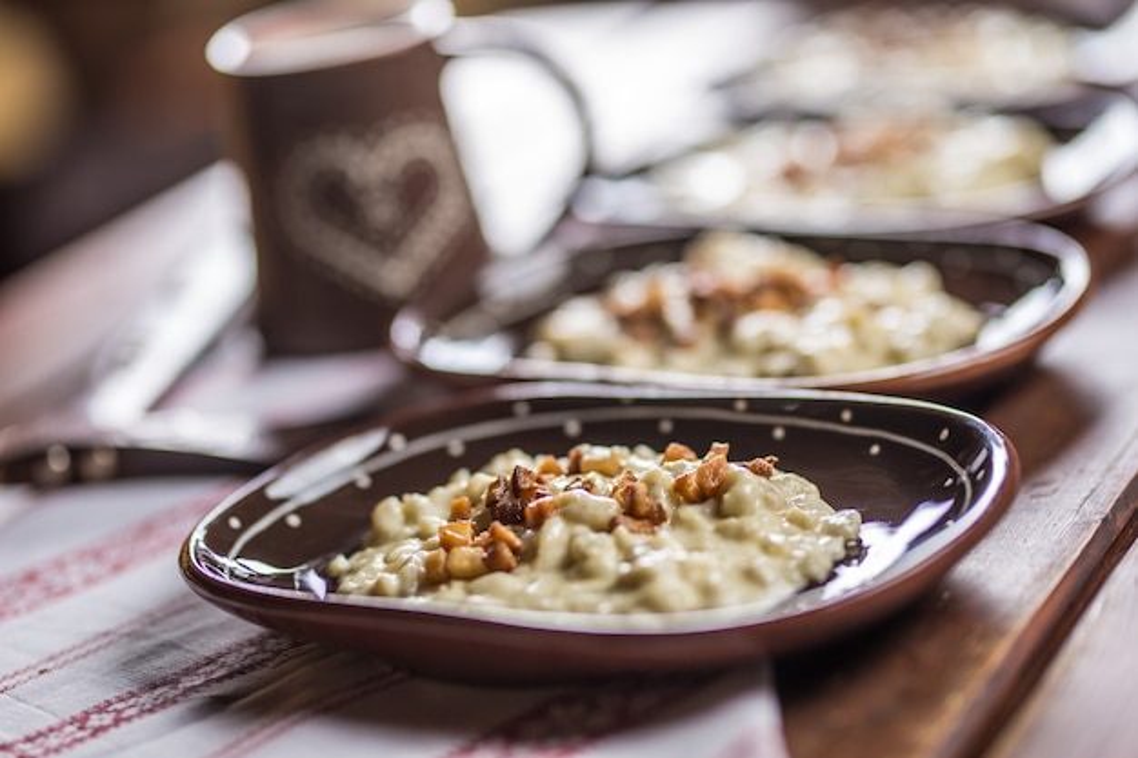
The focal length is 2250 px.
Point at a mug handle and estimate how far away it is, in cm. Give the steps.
Location: (557, 73)
Endpoints: (482, 17), (588, 177)
Size in the image = sqrt((588 - 482)**2 + (177 - 17)**2) = 192 px
True size ~ 6.8 cm
Distance = focal length * true size / size in the image = 2250 * 6.8 / 192 = 79.7 cm
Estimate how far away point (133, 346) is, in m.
0.797
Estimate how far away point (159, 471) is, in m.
0.696
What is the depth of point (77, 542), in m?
0.664
